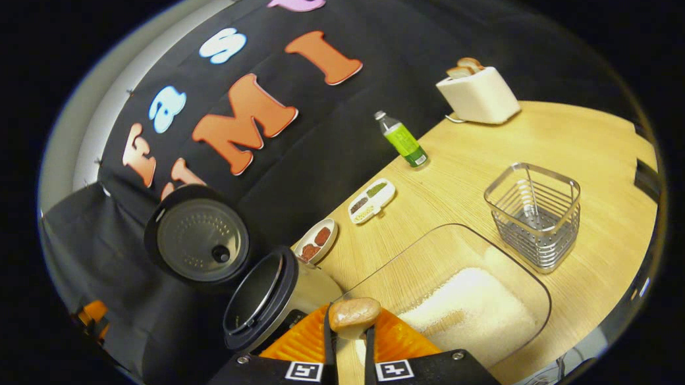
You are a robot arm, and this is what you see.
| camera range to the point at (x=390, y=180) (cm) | 68 |
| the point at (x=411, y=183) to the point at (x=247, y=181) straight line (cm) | 62 |
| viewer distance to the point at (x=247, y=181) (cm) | 80 |
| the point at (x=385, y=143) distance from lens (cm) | 78 |
